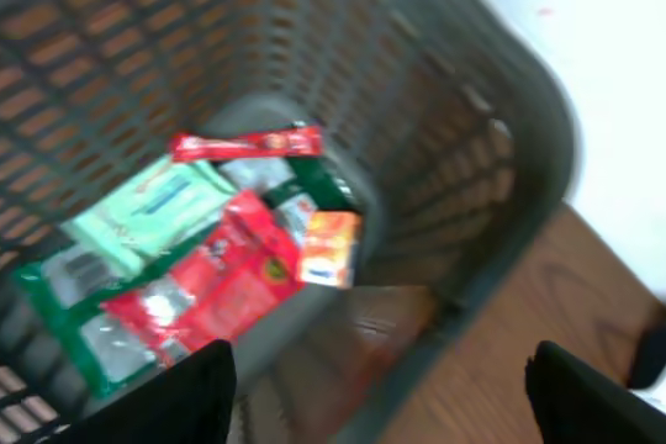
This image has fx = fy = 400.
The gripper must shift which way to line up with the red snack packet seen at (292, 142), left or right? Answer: Left
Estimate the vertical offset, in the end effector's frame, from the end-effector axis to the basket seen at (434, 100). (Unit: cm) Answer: Up 2.1 centimeters
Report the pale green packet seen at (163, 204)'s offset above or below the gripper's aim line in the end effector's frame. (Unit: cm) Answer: Down 7.8 centimeters
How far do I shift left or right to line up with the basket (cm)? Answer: Right 4.2 centimeters
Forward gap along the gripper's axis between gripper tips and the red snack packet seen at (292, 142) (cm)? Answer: About 35.3 centimeters
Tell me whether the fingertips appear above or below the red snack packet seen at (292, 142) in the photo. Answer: Below
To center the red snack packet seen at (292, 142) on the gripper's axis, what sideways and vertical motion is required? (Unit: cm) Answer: Left 9.4 centimeters, down 4.0 centimeters
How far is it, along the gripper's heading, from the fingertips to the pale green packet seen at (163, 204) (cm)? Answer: About 27.5 centimeters
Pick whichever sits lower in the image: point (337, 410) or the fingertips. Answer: Point (337, 410)
